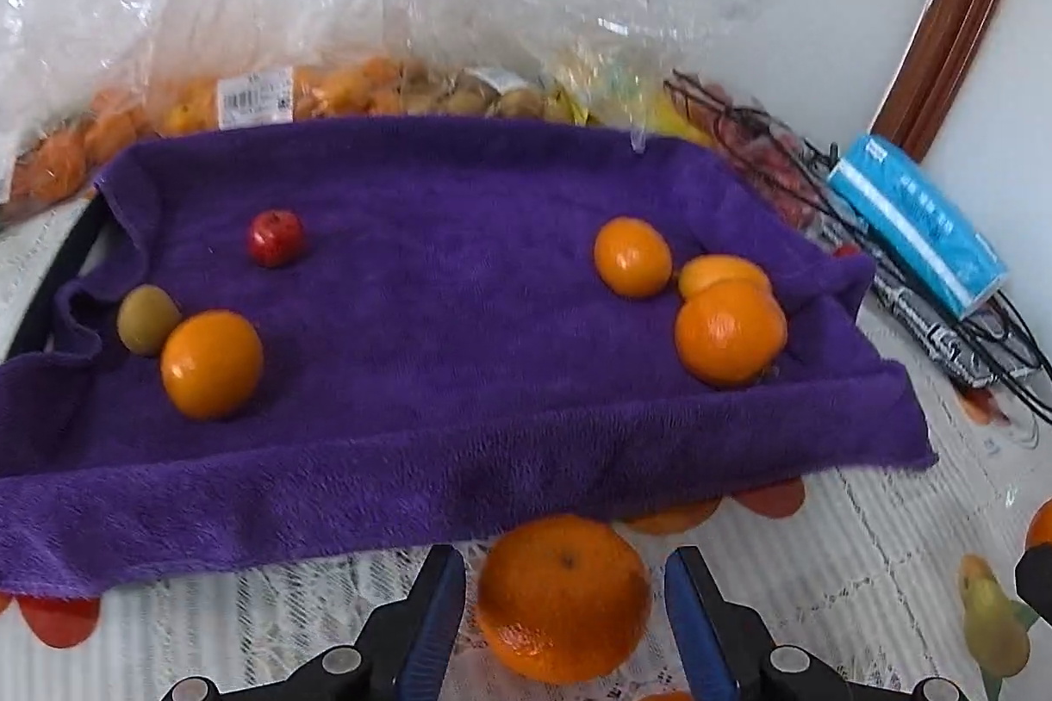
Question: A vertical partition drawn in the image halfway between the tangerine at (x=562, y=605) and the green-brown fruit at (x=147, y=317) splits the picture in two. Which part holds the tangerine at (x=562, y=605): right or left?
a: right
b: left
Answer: a

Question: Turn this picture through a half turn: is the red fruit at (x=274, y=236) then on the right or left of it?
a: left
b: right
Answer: b

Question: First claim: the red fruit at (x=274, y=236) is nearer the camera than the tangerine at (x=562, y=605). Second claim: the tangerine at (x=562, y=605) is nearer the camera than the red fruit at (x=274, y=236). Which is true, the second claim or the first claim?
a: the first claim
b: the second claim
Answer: b

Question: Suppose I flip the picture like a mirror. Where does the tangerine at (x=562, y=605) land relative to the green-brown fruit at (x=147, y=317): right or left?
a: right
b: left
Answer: b

